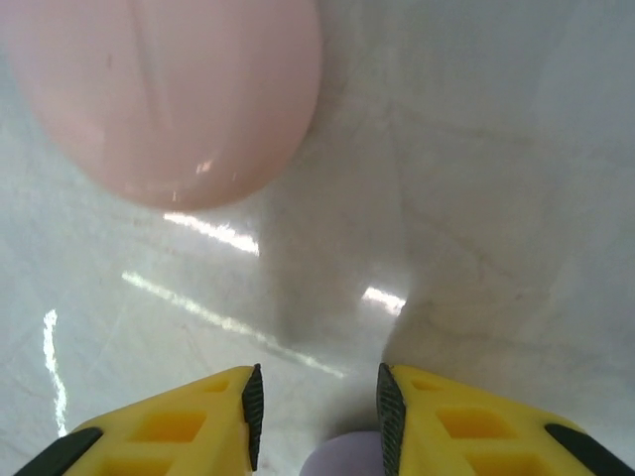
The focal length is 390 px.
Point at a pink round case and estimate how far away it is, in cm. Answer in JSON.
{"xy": [165, 90], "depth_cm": 5.2}
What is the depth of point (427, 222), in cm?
7.2
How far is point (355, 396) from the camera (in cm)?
9.9
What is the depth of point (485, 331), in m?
0.079
